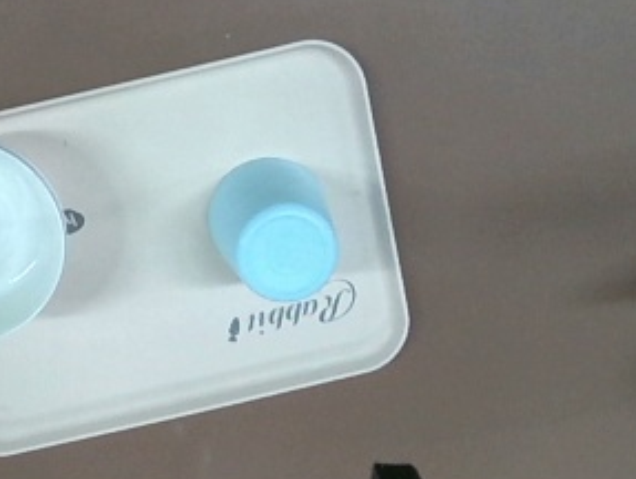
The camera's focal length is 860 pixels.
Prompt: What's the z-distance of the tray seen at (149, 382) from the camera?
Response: approx. 56.7 cm

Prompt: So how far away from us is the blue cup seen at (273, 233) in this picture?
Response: approx. 46.2 cm

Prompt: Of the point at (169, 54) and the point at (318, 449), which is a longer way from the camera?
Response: the point at (318, 449)

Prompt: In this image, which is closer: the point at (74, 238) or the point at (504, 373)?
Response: the point at (74, 238)

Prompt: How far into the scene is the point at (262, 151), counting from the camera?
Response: approx. 54.0 cm

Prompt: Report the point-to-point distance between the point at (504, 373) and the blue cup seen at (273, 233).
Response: approx. 23.0 cm

